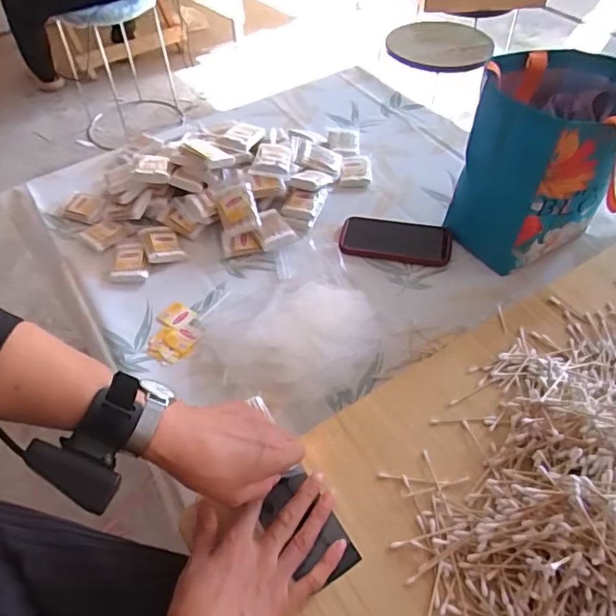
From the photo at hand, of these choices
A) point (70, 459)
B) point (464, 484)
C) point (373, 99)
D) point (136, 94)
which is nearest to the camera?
point (70, 459)

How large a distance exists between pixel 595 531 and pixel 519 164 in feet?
1.483

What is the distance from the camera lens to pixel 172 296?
76.2 cm

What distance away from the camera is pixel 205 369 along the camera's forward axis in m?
0.676

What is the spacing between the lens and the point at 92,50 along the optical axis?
7.487 feet

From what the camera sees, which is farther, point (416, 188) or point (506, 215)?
point (416, 188)

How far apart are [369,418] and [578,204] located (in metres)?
0.424

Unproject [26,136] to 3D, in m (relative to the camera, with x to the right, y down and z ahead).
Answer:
(-1.102, -0.672, 2.024)

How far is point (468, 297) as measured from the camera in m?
0.765

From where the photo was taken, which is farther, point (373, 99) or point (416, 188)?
point (373, 99)

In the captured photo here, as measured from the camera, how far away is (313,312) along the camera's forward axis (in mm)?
707

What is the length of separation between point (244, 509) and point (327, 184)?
60.4 centimetres

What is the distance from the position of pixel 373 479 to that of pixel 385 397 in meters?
0.096

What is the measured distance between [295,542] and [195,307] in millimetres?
390

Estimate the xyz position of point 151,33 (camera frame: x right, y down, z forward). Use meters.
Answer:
(-0.703, -1.235, 2.326)

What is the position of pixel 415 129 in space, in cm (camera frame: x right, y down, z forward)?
(21.6, -35.9, 103.9)

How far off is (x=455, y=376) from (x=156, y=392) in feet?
1.142

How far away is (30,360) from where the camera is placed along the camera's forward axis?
371mm

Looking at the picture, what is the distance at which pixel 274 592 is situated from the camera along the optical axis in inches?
16.70

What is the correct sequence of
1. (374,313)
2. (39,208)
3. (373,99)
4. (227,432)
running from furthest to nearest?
(373,99)
(39,208)
(374,313)
(227,432)

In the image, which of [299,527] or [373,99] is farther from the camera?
[373,99]

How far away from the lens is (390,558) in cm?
47.0

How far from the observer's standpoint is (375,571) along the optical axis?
1.521 ft
